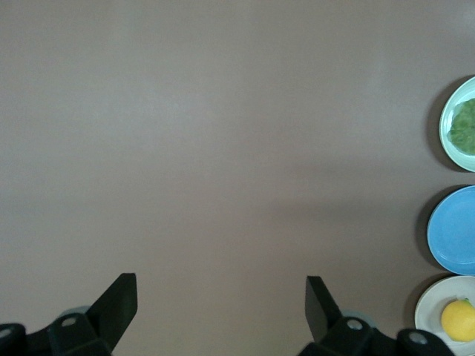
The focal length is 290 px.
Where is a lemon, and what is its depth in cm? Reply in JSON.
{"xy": [458, 319], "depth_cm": 60.8}
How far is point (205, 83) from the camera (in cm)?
58.6
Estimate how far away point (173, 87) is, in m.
0.588
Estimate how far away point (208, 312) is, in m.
0.661
